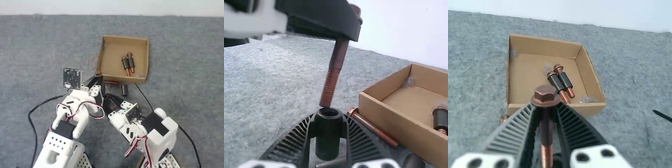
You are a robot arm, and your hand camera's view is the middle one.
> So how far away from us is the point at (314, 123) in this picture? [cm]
11.9 cm
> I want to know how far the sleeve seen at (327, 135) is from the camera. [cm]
11.5 cm
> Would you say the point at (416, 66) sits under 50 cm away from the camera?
Yep
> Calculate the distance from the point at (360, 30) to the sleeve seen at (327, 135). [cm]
45.3 cm
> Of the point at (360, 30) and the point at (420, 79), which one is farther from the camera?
The point at (360, 30)
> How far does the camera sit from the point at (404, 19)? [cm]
41.6 cm
